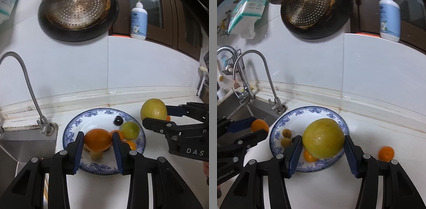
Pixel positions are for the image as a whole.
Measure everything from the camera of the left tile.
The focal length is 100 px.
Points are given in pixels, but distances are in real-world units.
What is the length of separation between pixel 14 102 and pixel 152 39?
2.090ft

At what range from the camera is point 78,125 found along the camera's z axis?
27.7cm

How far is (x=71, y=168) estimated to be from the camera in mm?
59

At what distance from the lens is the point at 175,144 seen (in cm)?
7.4

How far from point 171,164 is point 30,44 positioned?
518 millimetres

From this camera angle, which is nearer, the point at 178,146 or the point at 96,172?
the point at 178,146

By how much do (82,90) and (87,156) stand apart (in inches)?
8.50

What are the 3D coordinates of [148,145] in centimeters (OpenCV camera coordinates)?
(12.2, 10.7, 23.2)

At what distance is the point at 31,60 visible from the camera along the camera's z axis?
0.732ft

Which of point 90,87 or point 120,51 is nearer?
point 120,51

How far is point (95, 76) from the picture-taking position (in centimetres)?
31.4

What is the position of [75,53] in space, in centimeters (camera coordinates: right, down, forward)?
(-8.3, -15.0, 25.6)

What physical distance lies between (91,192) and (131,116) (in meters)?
0.24

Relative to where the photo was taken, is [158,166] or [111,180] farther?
[111,180]

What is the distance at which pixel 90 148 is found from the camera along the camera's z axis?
0.358 feet

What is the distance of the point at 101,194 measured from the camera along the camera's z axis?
0.13 m

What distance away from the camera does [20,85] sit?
251 mm
